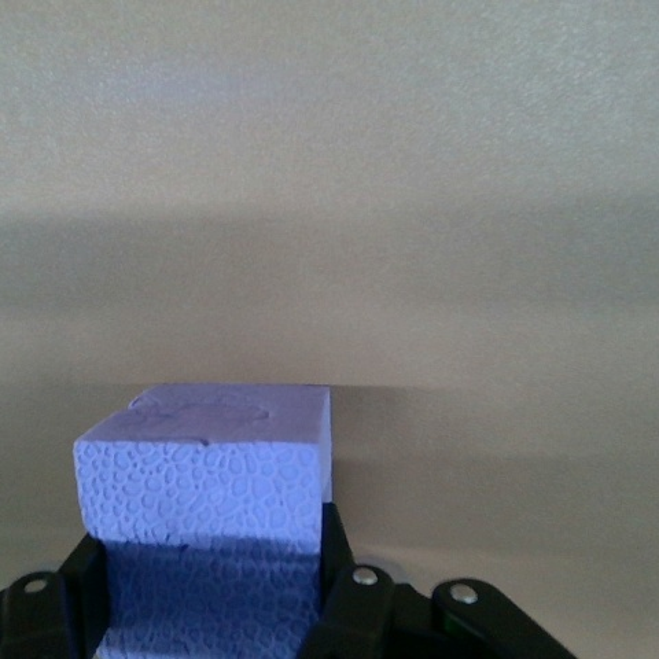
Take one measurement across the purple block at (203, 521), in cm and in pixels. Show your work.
Real size ≈ 5.8 cm
Endpoints: (84, 521), (320, 521)
Size in the image = 320 - 84 = 236 px
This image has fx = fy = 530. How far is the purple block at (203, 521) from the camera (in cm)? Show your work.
Depth = focal length × real size / size in the image = 530 × 5.8 / 236 = 13.0 cm
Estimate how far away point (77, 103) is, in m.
0.16
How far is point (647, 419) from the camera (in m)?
0.16
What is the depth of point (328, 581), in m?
0.12
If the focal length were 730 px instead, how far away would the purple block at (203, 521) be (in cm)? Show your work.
Depth = focal length × real size / size in the image = 730 × 5.8 / 236 = 17.9 cm
